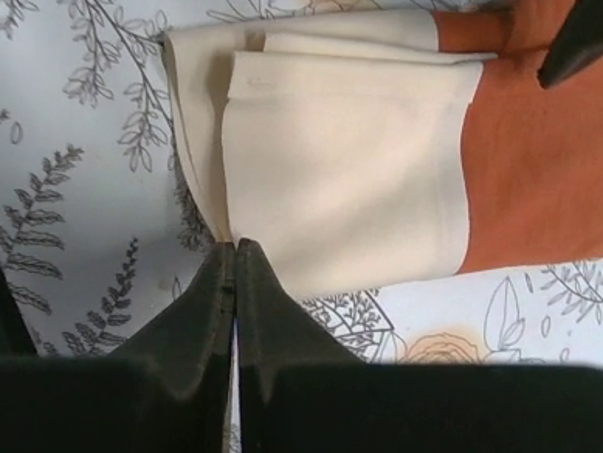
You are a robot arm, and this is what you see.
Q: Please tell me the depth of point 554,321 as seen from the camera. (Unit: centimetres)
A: It's about 22.6 centimetres away.
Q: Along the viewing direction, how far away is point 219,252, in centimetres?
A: Its depth is about 13.3 centimetres.
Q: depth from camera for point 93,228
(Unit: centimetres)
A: About 15.5 centimetres.
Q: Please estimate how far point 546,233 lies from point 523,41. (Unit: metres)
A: It comes to 0.060 metres.
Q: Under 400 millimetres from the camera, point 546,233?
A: yes
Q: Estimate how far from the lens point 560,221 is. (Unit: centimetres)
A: Point 560,221 sits about 20.1 centimetres away.
